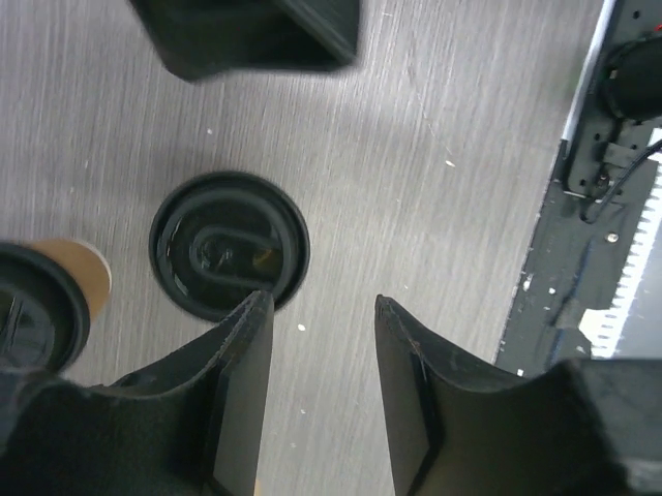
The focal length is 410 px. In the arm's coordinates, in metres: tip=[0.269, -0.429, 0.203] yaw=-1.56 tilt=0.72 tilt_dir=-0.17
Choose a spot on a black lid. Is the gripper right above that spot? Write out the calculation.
Black lid: at (229, 237)
Going straight down, the gripper lands at: (301, 259)
Offset right in the picture ≈ -0.039 m
Offset up in the picture ≈ 0.014 m
Picture right, in the arm's axes = (cos(yaw), sin(yaw)) = (cos(-1.56), sin(-1.56)) = (0.011, -1.000)
Picture up, in the arm's axes = (-sin(yaw), cos(yaw)) = (1.000, 0.011)
Move = offset right · picture right + offset up · picture up = -0.039 · (0.011, -1.000) + 0.014 · (1.000, 0.011) = (0.014, 0.039) m
Target = tip + move = (0.269, -0.429) + (0.014, 0.039) = (0.283, -0.390) m
Distance to move = √(0.014² + 0.039²) = 0.041 m
Lined up (within 0.02 m)? 0.041 ≥ 0.02, so no
